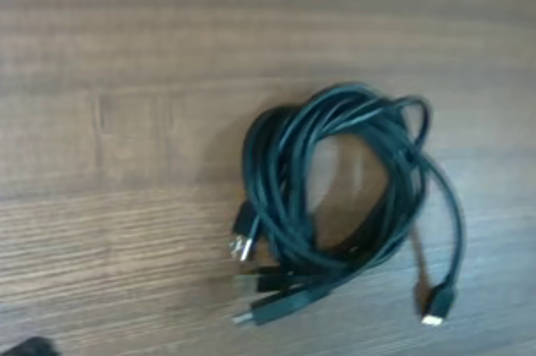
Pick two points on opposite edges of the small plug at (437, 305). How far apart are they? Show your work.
Real size ~ 2.8 cm
Opposite edges: (428, 324), (448, 285)
Size in the image = sqrt((448 - 428)**2 + (324 - 285)**2) = 44 px
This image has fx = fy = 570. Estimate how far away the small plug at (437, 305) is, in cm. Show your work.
Distance = focal length * real size / size in the image = 570 * 2.8 / 44 = 36.3 cm
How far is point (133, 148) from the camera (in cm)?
30.4
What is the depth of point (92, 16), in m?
0.302
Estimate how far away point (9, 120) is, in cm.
28.1
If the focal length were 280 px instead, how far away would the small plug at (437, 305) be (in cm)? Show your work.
Distance = focal length * real size / size in the image = 280 * 2.8 / 44 = 17.8 cm
